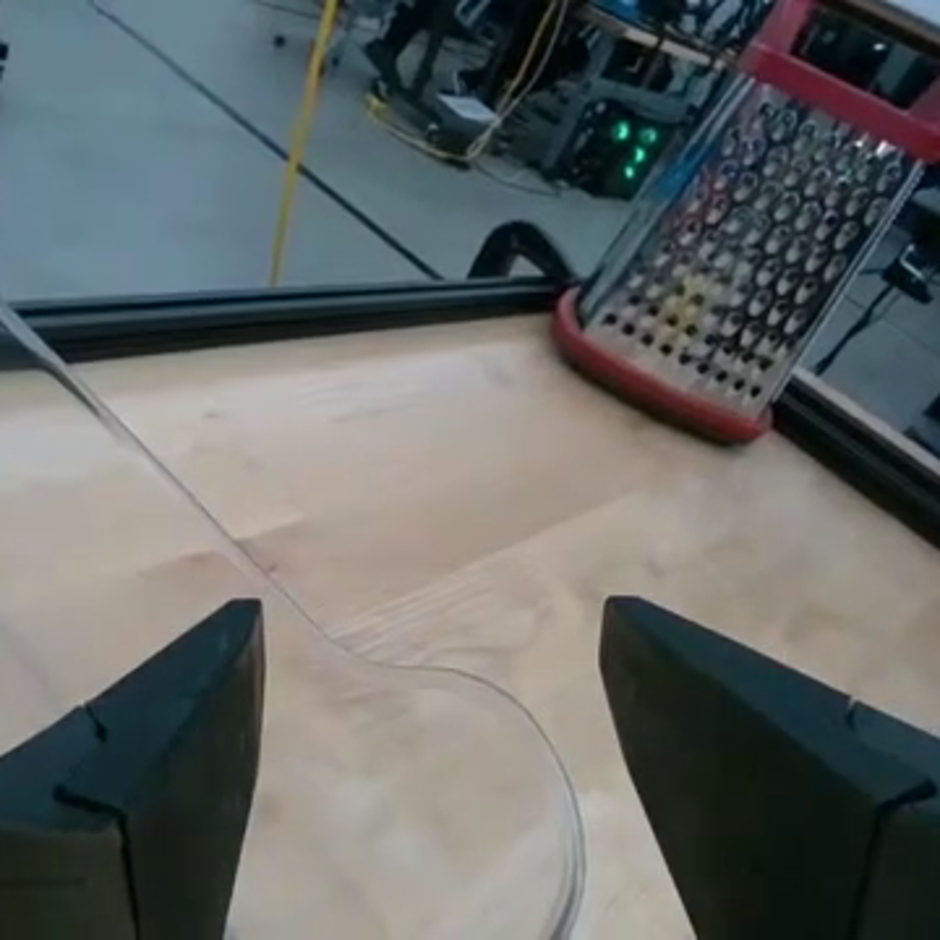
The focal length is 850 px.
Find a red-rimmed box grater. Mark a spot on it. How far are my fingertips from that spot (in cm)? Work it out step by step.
Where the fingertips would meet: at (430, 626), depth ≈ 11.0 cm
Red-rimmed box grater: at (758, 220), depth ≈ 47.5 cm
Ahead = object depth - fingertip depth = 47.5 - 11.0 = 36.5 cm
Right of the fingertips ≈ 22.0 cm
Down from the fingertips ≈ -16.5 cm
Distance = sqrt(ahead^2 + right^2 + down^2) = sqrt(36.5^2 + 22.0^2 + (-16.5)^2) = 45.7 cm
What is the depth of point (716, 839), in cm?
7.9
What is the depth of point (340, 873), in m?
0.225
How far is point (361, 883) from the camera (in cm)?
22.5
